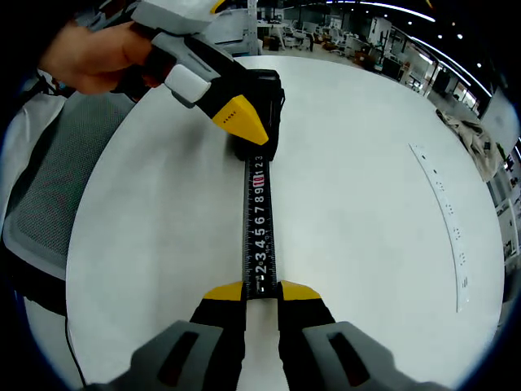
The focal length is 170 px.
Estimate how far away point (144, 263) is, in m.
0.129
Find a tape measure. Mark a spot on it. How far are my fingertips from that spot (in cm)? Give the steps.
Where the fingertips would meet: pixel (268, 279), depth ≈ 12.5 cm
Tape measure: pixel (259, 266), depth ≈ 11.6 cm
Forward = object depth − fingertip depth = 11.6 − 12.5 = -0.9 cm
Right of the fingertips ≈ -0.7 cm
Down from the fingertips ≈ -1.5 cm
Straight-line distance = √(forward² + right² + down²) = √((-0.9)² + (-0.7)² + (-1.5)²) = 1.9 cm
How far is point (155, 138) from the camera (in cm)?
21.4
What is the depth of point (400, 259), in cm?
12.9
